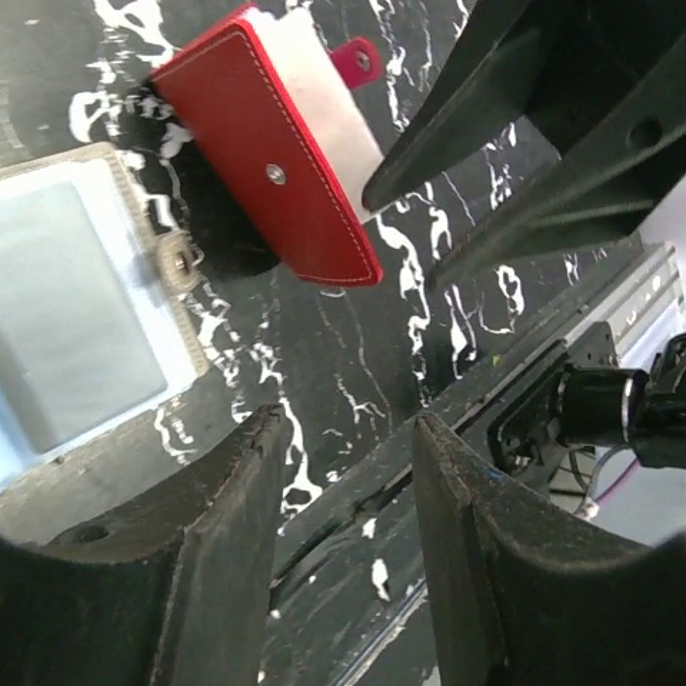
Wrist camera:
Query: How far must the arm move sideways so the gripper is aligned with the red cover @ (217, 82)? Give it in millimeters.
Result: left by 51 mm
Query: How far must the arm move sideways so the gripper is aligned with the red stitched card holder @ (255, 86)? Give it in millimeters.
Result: left by 35 mm
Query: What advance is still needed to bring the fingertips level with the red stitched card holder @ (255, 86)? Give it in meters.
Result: 0.137 m
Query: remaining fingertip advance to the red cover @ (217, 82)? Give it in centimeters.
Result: 14.8 cm
